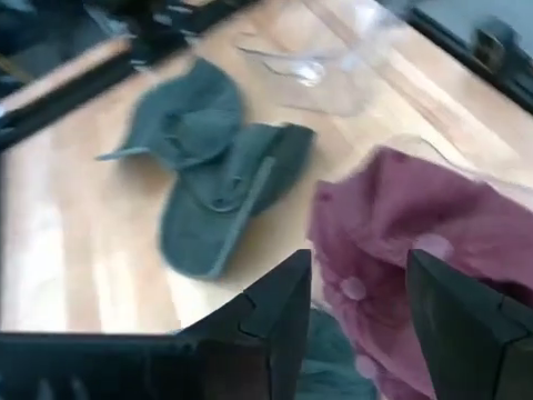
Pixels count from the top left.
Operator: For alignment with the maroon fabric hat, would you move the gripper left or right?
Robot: right
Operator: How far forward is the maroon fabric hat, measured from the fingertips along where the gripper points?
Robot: approx. 0.116 m
